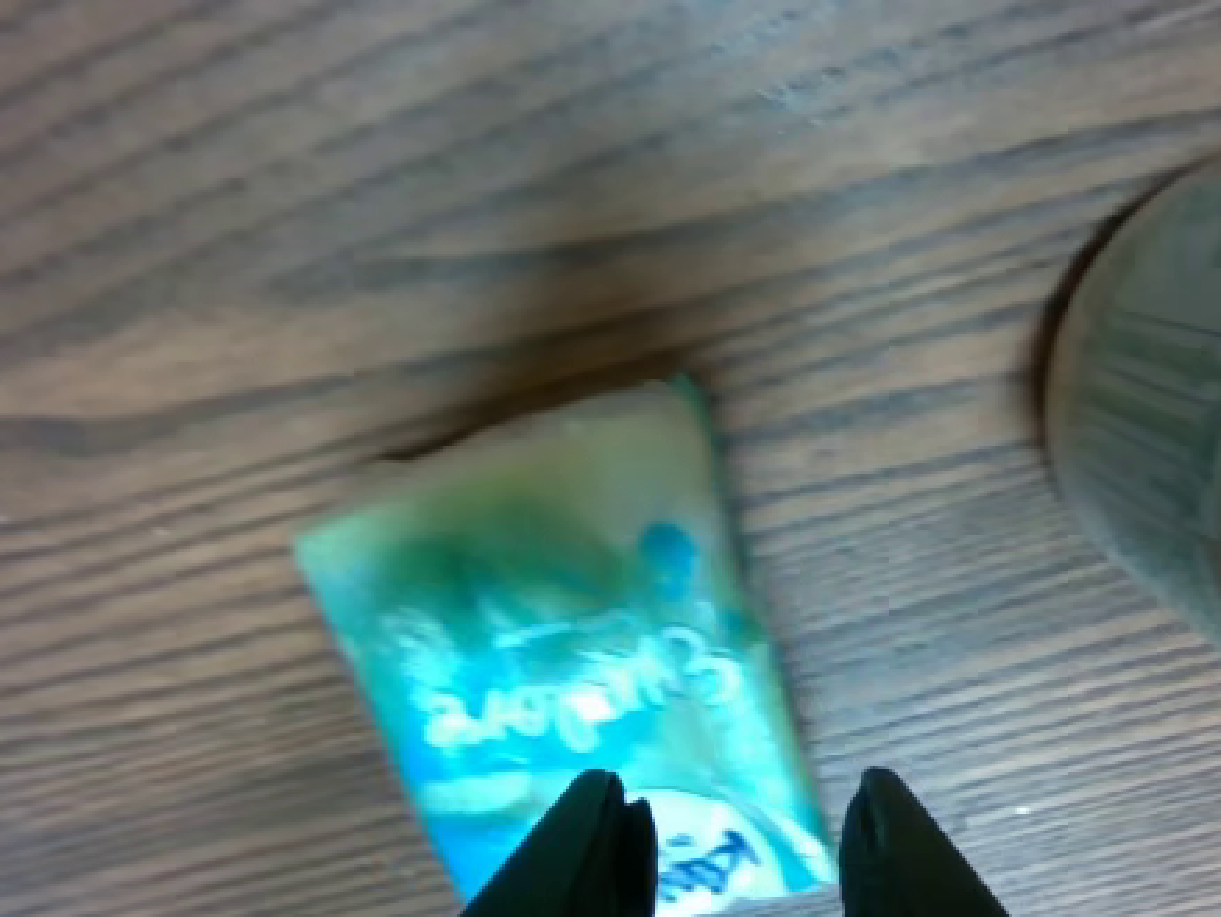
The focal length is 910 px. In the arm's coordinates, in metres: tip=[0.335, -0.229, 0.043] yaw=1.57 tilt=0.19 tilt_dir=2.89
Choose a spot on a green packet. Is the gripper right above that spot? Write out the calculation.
Green packet: at (528, 575)
Spot straight below the gripper: (697, 708)
Offset right in the image ≈ -0.022 m
Offset up in the image ≈ 0.019 m
Image right, in the arm's axes = (cos(yaw), sin(yaw)) = (cos(1.57), sin(1.57)) = (0.001, 1.000)
Image up, in the arm's axes = (-sin(yaw), cos(yaw)) = (-1.000, 0.001)
Move = offset right · image right + offset up · image up = -0.022 · (0.001, 1.000) + 0.019 · (-1.000, 0.001) = (-0.019, -0.022) m
New position = tip + move = (0.335, -0.229) + (-0.019, -0.022) = (0.316, -0.251) m
Length of the move = √((-0.019)² + (-0.022)²) = 0.029 m
Lined up (within 0.02 m)? 0.029 ≥ 0.02, so no
